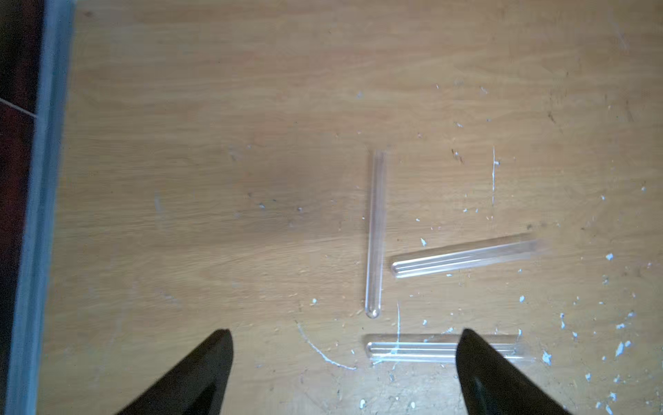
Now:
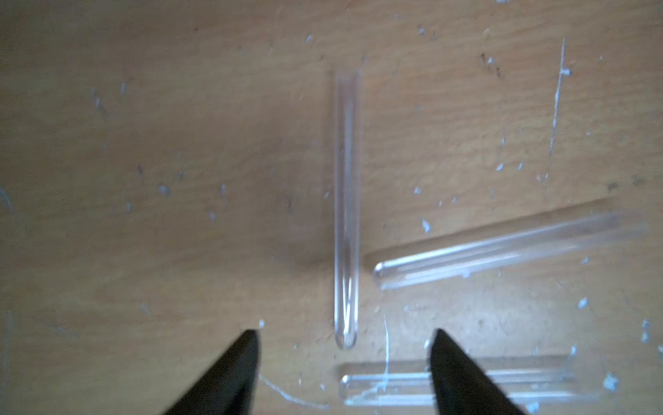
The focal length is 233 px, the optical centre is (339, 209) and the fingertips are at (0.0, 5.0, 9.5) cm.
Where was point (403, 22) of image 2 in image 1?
[409, 130]
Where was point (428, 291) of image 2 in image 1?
[425, 284]
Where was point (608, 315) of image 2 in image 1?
[538, 308]
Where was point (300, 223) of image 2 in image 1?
[346, 234]
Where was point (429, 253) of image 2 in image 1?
[426, 258]
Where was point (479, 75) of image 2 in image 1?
[450, 159]
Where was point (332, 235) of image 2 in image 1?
[366, 243]
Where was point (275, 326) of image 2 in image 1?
[323, 303]
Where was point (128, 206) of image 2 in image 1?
[237, 215]
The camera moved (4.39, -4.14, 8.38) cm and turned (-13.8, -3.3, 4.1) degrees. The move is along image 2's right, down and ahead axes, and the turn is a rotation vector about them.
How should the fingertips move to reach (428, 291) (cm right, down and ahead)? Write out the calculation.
Same point in image 1: (425, 284)
Lens distortion: small
With the camera's turn undone = (425, 284) rotated by (13.8, 3.3, -4.1) degrees = (440, 220)
Parallax in y = 220 - 291 = -71 px
Pixels from centre = 220 - 209 = 11 px
Depth = (focal length * move down - pixels from centre * move ahead) / parallax = (233 * (-4.14) - 11 * 8.38) / (-71) = (-964.62 - 92.18) / (-71) = -1056.8 / (-71) = 14.9 cm
Right of the camera ~ 5.7 cm
Down from the camera ~ 4.8 cm
Offset = (right, down, depth) - fingertips = (5.7, 4.8, 14.9) - (0.0, 5.0, 9.5) = (5.7, -0.2, 5.4) cm
Between the fingers? no
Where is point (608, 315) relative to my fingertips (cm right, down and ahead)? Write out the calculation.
Same point in image 1: (538, 308)
Lens distortion: small
With the camera's turn undone = (538, 308) rotated by (13.8, 3.3, -4.1) degrees = (553, 236)
Parallax in y = 236 - 315 = -79 px
Pixels from centre = 236 - 209 = 27 px
Depth = (focal length * move down - pixels from centre * move ahead) / parallax = (233 * (-4.14) - 27 * 8.38) / (-79) = (-964.62 - 226.26) / (-79) = -1190.88 / (-79) = 15.1 cm
Right of the camera ~ 17.5 cm
Down from the camera ~ 6.5 cm
Offset = (right, down, depth) - fingertips = (17.5, 6.5, 15.1) - (0.0, 5.0, 9.5) = (17.5, 1.5, 5.6) cm
Between the fingers? no
